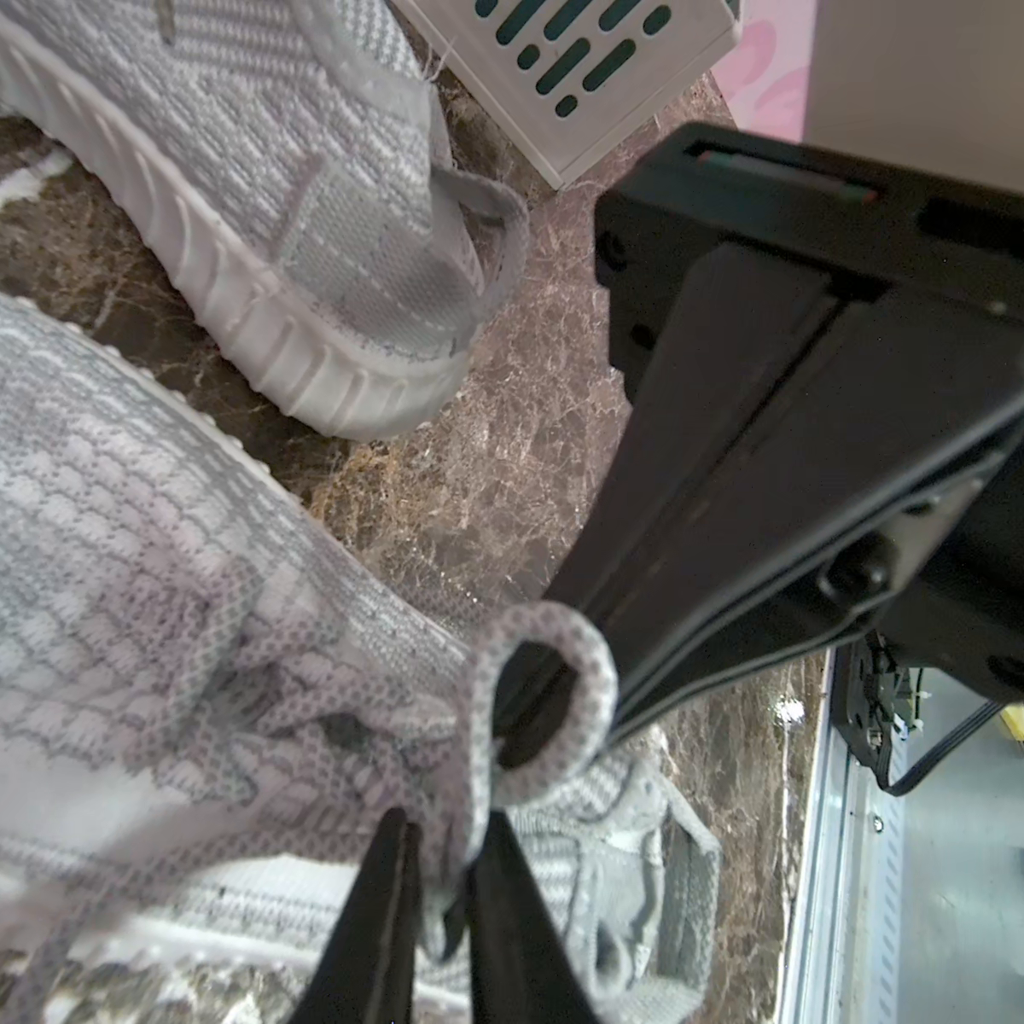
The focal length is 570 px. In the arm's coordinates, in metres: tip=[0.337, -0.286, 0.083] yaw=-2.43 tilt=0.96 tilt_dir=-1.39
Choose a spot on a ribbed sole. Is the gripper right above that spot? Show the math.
Ribbed sole: at (353, 392)
Spot straight below the gripper: (288, 790)
Gap right in the image ~ -0.003 m
Gap up in the image ~ 0.091 m
Image right, in the arm's axes = (cos(yaw), sin(yaw)) = (cos(-2.43), sin(-2.43)) = (-0.757, -0.653)
Image up, in the arm's axes = (-sin(yaw), cos(yaw)) = (0.653, -0.757)
Move = gap right * image right + gap up * image up = -0.003 * (-0.757, -0.653) + 0.091 * (0.653, -0.757) = (0.062, -0.067) m
Target = tip + move = (0.337, -0.286) + (0.062, -0.067) = (0.399, -0.353) m
Distance to move = sqrt(0.062**2 + (-0.067)**2) = 0.091 m
Lined up (within 0.02 m)? 0.091 >= 0.02, so no
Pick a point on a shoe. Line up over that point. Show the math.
Shoe: at (251, 119)
Spot straight below the gripper: (288, 790)
Gap right in the image ~ -0.043 m
Gap up in the image ~ 0.119 m
Image right, in the arm's axes = (cos(yaw), sin(yaw)) = (cos(-2.43), sin(-2.43)) = (-0.757, -0.653)
Image up, in the arm's axes = (-sin(yaw), cos(yaw)) = (0.653, -0.757)
Move = gap right * image right + gap up * image up = -0.043 * (-0.757, -0.653) + 0.119 * (0.653, -0.757) = (0.110, -0.062) m
Target = tip + move = (0.337, -0.286) + (0.110, -0.062) = (0.447, -0.348) m
Distance to move = sqrt(0.110**2 + (-0.062)**2) = 0.126 m
Lined up before the move (within 0.02 m)? 0.126 >= 0.02, so no
